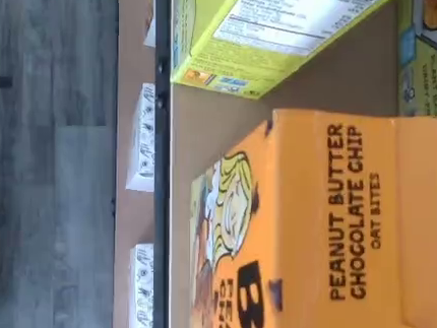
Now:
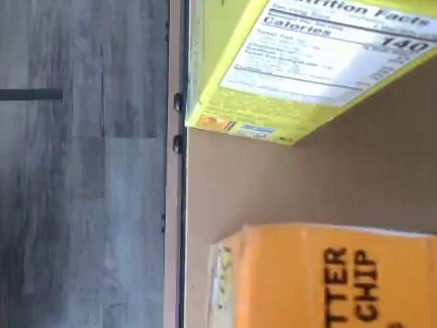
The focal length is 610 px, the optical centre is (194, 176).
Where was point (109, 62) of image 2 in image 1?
[59, 52]
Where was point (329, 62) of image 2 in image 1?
[304, 11]
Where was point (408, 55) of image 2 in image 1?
[362, 4]
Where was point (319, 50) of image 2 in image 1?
[298, 0]
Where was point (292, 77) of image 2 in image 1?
[272, 26]
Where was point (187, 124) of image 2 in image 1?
[172, 80]
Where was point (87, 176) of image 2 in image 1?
[38, 162]
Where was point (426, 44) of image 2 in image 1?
out of view
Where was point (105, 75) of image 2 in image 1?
[55, 65]
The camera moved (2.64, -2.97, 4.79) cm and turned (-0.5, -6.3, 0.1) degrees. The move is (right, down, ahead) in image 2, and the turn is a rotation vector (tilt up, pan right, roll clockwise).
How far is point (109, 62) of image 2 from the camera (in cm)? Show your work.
Match in image 1: (59, 52)
Lens distortion: small
Corrected for the turn = (59, 52) rotated by (0.5, 6.3, -0.1) degrees = (128, 49)
Shift in x = 128 - 109 = 19 px
Pixels from centre = 128 - 194 = -66 px
Depth = (focal length * move right - pixels from centre * move ahead) / shift = (610 * 2.64 - (-66) * 4.79) / 19 = (1610.4 - (-316.14)) / 19 = 1926.54 / 19 = 101.4 cm
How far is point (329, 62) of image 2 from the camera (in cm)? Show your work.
Match in image 1: (304, 11)
Lens distortion: small
Corrected for the turn = (304, 11) rotated by (0.5, 6.3, -0.1) degrees = (375, 1)
Shift in y = 1 - 62 = -61 px
Pixels from centre = 1 - 176 = -175 px
Depth = (focal length * move down - pixels from centre * move ahead) / shift = (610 * (-2.97) - (-175) * 4.79) / (-61) = (-1811.7 - (-838.25)) / (-61) = -973.45 / (-61) = 16.0 cm
